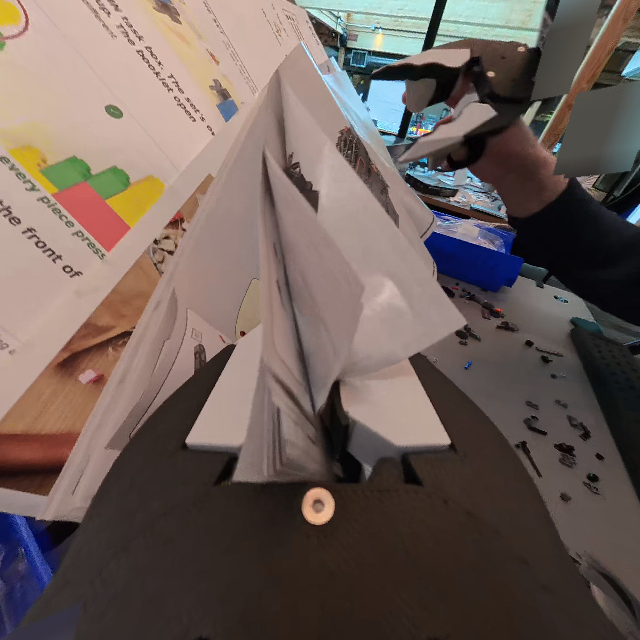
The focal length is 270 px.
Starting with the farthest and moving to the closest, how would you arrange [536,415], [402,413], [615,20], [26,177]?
[615,20], [536,415], [26,177], [402,413]

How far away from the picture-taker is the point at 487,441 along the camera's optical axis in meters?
0.06

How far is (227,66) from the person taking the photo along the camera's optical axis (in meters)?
0.19

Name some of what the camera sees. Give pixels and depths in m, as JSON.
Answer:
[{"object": "booklet", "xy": [311, 242], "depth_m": 0.071}, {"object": "grey table", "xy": [512, 367], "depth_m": 0.473}]

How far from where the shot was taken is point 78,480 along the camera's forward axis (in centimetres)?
9.7

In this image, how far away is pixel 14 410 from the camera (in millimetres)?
89

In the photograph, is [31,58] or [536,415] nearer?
[31,58]

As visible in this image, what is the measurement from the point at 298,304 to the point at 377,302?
0.02 m

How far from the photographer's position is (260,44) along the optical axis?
233 millimetres

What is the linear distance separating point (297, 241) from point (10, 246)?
106 millimetres

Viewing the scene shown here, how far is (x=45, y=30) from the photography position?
11.2 cm

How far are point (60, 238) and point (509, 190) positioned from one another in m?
0.46

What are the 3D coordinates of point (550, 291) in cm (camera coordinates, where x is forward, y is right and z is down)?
(75.0, 64.5, -7.9)

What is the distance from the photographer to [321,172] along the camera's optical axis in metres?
0.07

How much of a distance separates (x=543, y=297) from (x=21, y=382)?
3.076 feet

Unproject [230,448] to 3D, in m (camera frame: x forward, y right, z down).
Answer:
(0.063, -0.021, 0.030)

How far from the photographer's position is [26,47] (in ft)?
0.35

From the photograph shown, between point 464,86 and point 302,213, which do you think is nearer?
point 302,213
